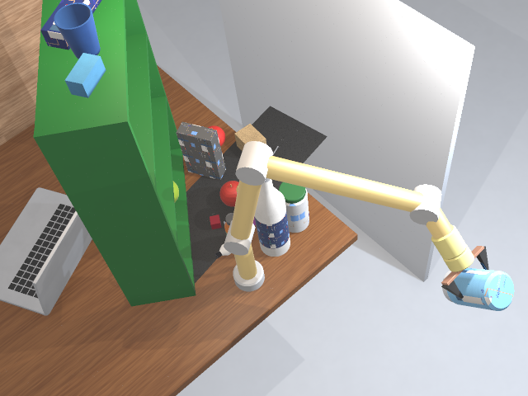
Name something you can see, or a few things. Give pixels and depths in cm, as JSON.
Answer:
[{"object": "jar", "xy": [295, 206], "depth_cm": 166.9}, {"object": "cup", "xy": [82, 34], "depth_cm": 120.3}]

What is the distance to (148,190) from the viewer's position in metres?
1.332

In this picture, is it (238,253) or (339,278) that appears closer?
(238,253)

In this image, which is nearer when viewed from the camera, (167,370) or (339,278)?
(167,370)

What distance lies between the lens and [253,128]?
190.4 centimetres

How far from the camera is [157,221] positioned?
142.0cm

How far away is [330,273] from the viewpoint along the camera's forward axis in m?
2.467

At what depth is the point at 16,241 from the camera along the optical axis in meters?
1.825

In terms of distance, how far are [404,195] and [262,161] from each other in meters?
0.303

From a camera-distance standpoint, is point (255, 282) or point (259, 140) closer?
point (255, 282)

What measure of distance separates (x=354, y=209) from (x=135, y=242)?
1178 millimetres

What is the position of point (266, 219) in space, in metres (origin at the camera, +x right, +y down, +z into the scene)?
(0.007, 0.048, 1.597)

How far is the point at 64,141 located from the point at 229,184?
664 millimetres

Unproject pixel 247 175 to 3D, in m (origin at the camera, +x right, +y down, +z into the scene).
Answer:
(-0.031, -0.041, 1.286)

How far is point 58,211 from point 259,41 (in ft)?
2.803

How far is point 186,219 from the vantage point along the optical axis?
1810 millimetres

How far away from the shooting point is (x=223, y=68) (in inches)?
121.08

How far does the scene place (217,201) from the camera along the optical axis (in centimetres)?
184.9
